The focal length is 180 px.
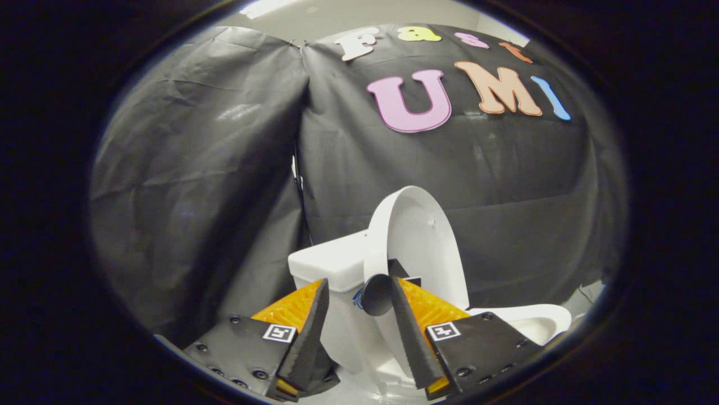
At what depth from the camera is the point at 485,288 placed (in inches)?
21.70

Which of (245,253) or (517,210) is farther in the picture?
(517,210)

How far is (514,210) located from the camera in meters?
0.500

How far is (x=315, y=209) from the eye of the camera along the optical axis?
691 millimetres

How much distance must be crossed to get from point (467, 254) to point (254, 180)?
777 mm

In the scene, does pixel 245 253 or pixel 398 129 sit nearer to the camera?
pixel 245 253

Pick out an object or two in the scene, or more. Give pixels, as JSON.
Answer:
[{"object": "white tank", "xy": [331, 261]}]

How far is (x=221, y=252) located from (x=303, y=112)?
0.690m

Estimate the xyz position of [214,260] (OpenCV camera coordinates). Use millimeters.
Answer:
(-400, 154, 354)

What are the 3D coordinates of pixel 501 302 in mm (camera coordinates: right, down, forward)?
(597, 460, 523)

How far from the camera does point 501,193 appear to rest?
0.508 m

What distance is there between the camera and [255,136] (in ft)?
1.528

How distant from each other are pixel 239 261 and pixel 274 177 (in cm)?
34.5

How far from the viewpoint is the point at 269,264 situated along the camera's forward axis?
47.6 centimetres

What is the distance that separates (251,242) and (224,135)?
382mm

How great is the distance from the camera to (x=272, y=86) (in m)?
0.493

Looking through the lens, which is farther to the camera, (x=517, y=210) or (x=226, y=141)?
(x=517, y=210)

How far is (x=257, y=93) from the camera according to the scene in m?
0.449
